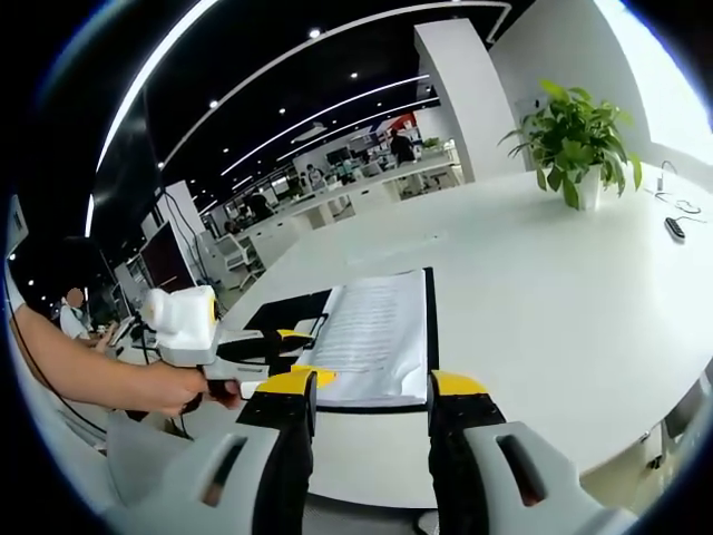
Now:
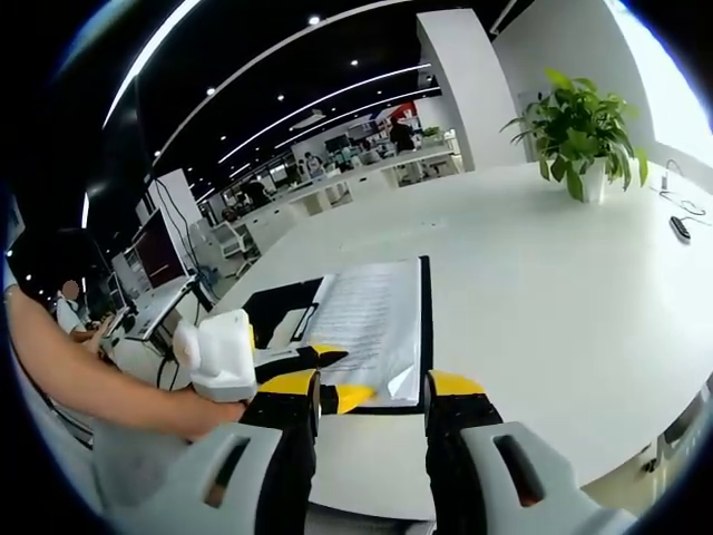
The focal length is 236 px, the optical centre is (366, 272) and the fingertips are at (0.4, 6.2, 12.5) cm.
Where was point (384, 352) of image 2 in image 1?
[392, 356]
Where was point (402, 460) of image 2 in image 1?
[408, 455]
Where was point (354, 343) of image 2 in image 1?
[363, 348]
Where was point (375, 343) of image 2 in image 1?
[383, 348]
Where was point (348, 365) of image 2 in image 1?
[357, 367]
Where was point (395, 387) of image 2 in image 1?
[402, 387]
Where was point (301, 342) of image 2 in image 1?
[313, 350]
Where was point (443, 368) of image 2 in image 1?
[447, 369]
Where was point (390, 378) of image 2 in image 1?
[397, 379]
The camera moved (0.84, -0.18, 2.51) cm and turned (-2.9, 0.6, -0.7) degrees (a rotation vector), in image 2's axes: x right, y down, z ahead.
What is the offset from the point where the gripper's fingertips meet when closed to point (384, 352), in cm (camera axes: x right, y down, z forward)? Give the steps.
Same point in image 1: (392, 356)
Lens distortion: small
Without the rotation = (392, 356) rotated by (2.9, -0.6, 0.7) degrees = (388, 343)
Parallax in y = 343 - 352 = -9 px, too small to triangulate
Depth ≈ 27.7 cm
Right of the camera ≈ 2.3 cm
Down from the camera ≈ 9.9 cm
Offset = (right, down, depth) - fingertips = (2.3, 9.9, 27.7) - (0.4, 6.2, 12.5) = (1.9, 3.7, 15.2) cm
Would the fingertips close on that exact spot? no
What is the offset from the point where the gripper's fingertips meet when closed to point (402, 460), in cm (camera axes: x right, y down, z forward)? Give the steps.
Same point in image 1: (408, 455)
Lens distortion: too large to triangulate
Depth ≈ 16.5 cm
Right of the camera ≈ 3.4 cm
Down from the camera ≈ 17.5 cm
Offset = (right, down, depth) - fingertips = (3.4, 17.5, 16.5) - (0.4, 6.2, 12.5) = (3.0, 11.3, 4.0) cm
Would the fingertips close on that exact spot? no
